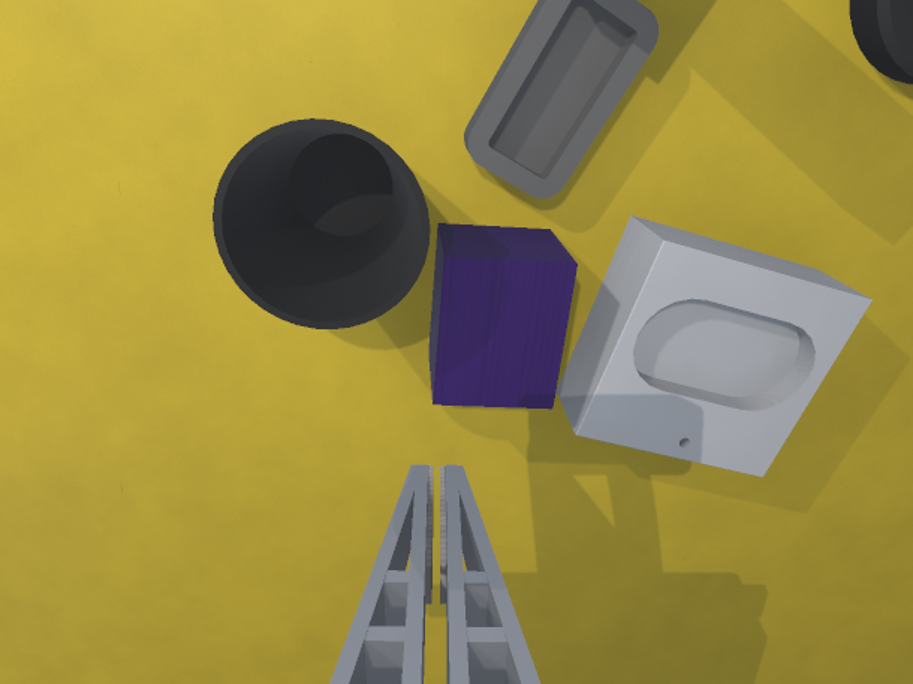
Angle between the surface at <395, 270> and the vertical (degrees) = 8
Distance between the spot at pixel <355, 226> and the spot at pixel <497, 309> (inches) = 3.2
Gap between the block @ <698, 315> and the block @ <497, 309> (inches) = 0.8
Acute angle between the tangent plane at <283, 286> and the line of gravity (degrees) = 9
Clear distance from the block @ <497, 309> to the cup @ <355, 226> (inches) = 0.6
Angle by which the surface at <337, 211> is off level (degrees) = 0
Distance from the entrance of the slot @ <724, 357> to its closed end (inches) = 0.5
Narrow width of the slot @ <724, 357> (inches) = 1.9
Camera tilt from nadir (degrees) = 26
